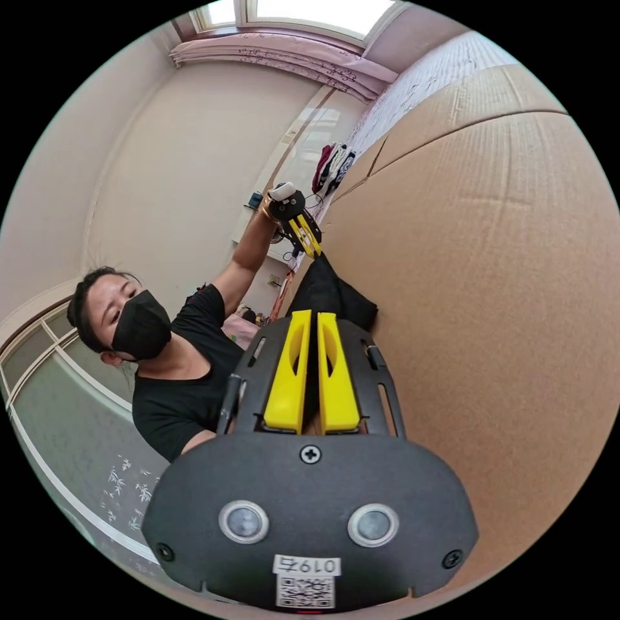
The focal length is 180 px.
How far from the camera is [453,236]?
126 millimetres

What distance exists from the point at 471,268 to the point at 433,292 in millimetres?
38

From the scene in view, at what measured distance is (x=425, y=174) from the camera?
0.600ft

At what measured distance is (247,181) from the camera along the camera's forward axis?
135.6 cm

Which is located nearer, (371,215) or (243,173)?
(371,215)

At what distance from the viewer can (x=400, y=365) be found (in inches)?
5.54

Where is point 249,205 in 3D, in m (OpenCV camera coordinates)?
(-0.553, -0.959, 1.396)

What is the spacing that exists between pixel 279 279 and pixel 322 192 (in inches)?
35.47

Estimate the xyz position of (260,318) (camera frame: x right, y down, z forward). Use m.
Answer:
(-0.508, 0.051, 1.759)

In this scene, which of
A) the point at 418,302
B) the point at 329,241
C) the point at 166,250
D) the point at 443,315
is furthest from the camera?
the point at 166,250

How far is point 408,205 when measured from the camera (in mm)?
208

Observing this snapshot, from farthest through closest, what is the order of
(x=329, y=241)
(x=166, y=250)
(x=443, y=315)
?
(x=166, y=250)
(x=329, y=241)
(x=443, y=315)

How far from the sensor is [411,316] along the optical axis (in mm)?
150

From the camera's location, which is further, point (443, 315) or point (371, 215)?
point (371, 215)

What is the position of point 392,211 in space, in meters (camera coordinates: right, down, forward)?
(0.127, -0.160, 0.244)

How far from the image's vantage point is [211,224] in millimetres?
1478

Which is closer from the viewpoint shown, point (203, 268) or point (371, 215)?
point (371, 215)

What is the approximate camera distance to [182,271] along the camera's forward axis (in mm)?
1587

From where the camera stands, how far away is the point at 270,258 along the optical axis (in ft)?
5.342

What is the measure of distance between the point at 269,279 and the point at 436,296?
1.690 m

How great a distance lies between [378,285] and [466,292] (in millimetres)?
122

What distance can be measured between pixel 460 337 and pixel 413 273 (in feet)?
0.290

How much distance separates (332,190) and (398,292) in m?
1.159
